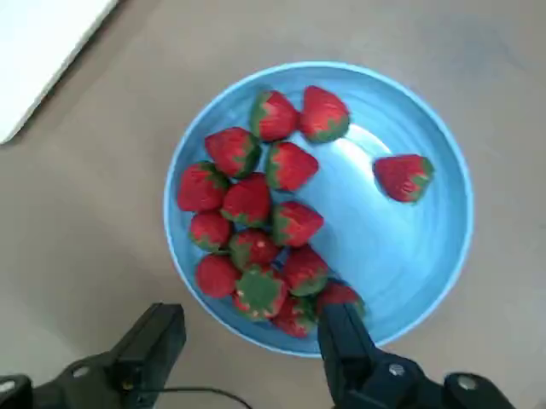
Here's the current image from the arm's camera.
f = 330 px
Pick the farther one: the dark red strawberry at pixel (404,175) or the blue bowl. Format: JSON
=> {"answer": "blue bowl"}
Grasp planning: width of the dark red strawberry at pixel (404,175), in millimetres? Format: JSON
=> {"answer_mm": 33}
Work out how far the blue bowl at pixel (398,253) is from the dark red strawberry at pixel (404,175). Measure in millimetres. Format: JSON
=> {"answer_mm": 64}
